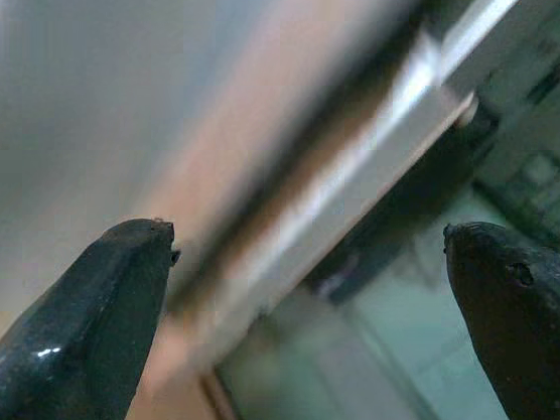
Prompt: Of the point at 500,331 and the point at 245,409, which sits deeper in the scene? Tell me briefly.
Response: Looks like the point at 245,409.

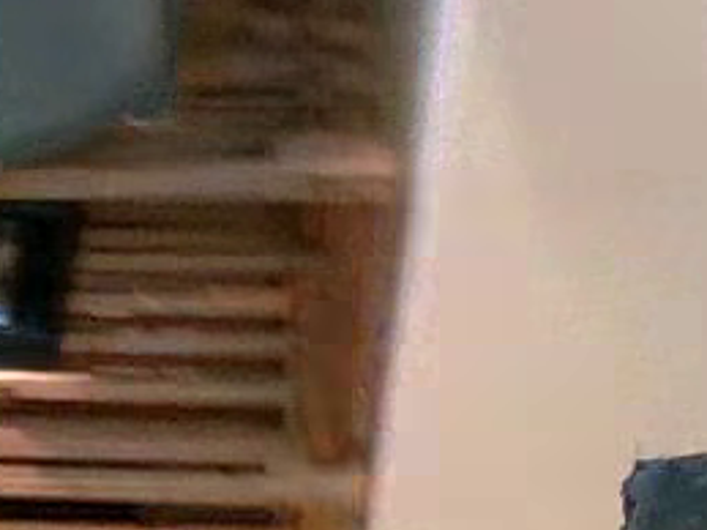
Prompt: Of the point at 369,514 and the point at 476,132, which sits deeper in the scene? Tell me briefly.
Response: Looks like the point at 369,514.

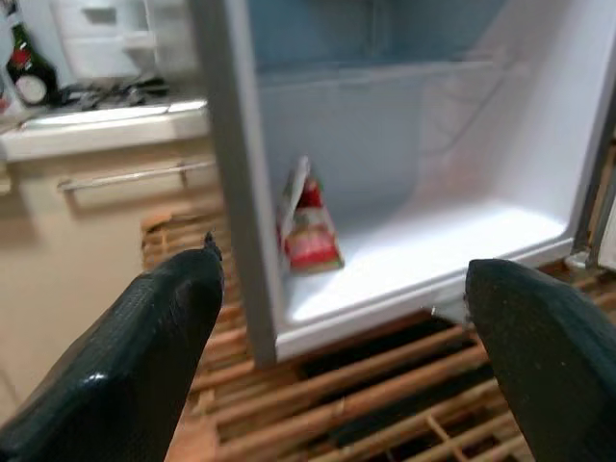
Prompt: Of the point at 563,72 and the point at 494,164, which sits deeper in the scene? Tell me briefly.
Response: Looks like the point at 494,164.

